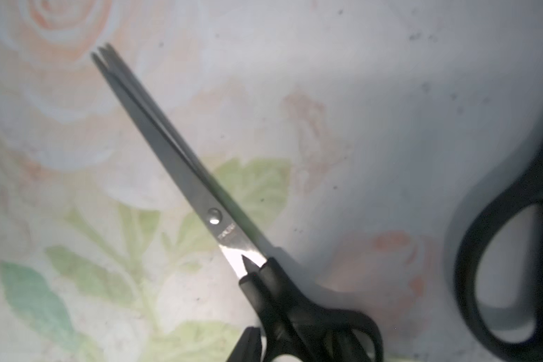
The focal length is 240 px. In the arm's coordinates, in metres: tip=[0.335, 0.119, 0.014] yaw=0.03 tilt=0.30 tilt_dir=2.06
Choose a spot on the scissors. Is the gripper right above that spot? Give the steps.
Scissors: at (184, 171)
Where the gripper would land: (290, 333)
Gap right in the picture ≈ -0.041 m
Gap up in the picture ≈ 0.059 m
Picture right, in the arm's axes = (cos(yaw), sin(yaw)) = (cos(0.03), sin(0.03)) = (1.000, 0.030)
Picture up, in the arm's axes = (-sin(yaw), cos(yaw)) = (-0.030, 1.000)
Move = gap right × picture right + gap up × picture up = -0.041 × (1.000, 0.030) + 0.059 × (-0.030, 1.000) = (-0.043, 0.058) m
Target = tip + move = (0.335, 0.119) + (-0.043, 0.058) = (0.292, 0.177) m
Distance to move = √((-0.043)² + 0.058²) = 0.072 m
Lined up (within 0.02 m)? 0.072 ≥ 0.02, so no
